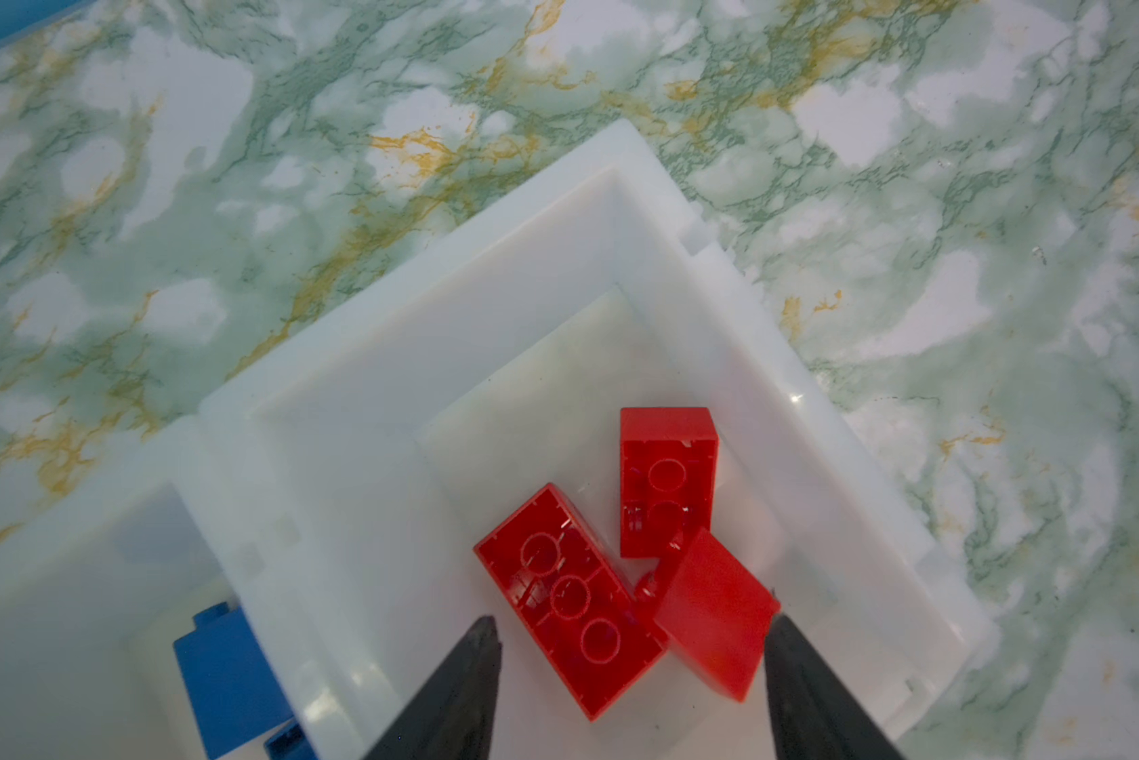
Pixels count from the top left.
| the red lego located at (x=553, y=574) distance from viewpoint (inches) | 5.9 |
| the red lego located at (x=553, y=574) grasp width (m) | 0.033 |
